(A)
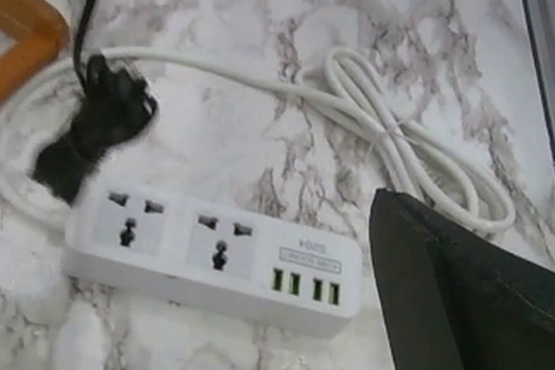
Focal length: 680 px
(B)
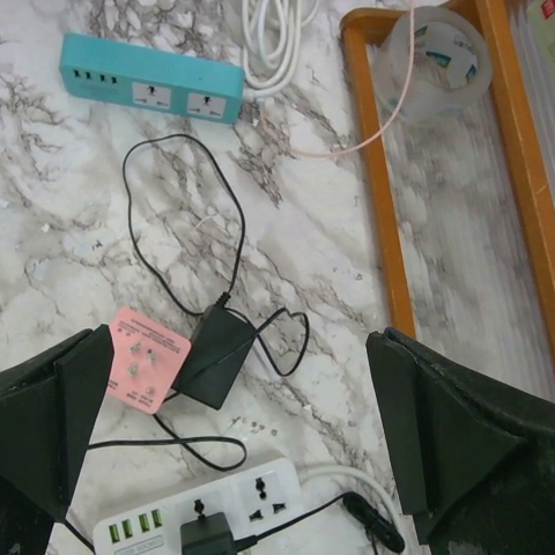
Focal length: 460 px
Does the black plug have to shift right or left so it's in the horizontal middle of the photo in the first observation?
right
